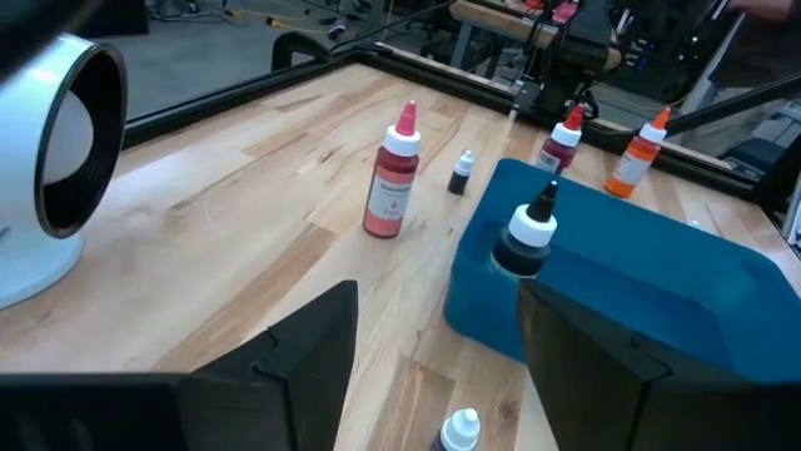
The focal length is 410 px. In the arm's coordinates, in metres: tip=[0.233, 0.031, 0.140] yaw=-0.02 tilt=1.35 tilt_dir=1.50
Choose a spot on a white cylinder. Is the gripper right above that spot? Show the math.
White cylinder: pixel (63, 163)
Where the gripper would land: below the image
Gap right in the image ≈ -0.183 m
Gap up in the image ≈ 0.114 m
Image right, in the arm's axes = (cos(yaw), sin(yaw)) = (cos(-0.02), sin(-0.02)) = (1.000, -0.020)
Image up, in the arm's axes = (-sin(yaw), cos(yaw)) = (0.020, 1.000)
Move = gap right × image right + gap up × image up = -0.183 × (1.000, -0.020) + 0.114 × (0.020, 1.000) = (-0.181, 0.118) m
New position = tip + move = (0.233, 0.031) + (-0.181, 0.118) = (0.052, 0.149) m
Length of the move = √((-0.181)² + 0.118²) = 0.216 m
Lined up (within 0.02 m)? 0.216 ≥ 0.02, so no
